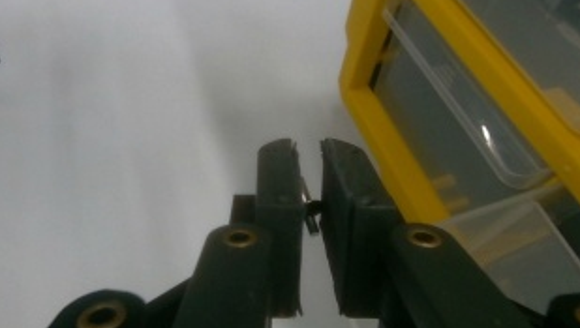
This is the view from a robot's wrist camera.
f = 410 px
Distance of the point at (77, 21) from the lens?
Answer: Looking through the camera, the point at (77, 21) is about 31.6 centimetres away.
the camera and the point at (49, 255) more than 11 centimetres apart?
Answer: yes
how far the point at (402, 190) from the point at (209, 134)
Answer: Straight-line distance, the point at (402, 190) to the point at (209, 134): 13.0 centimetres.
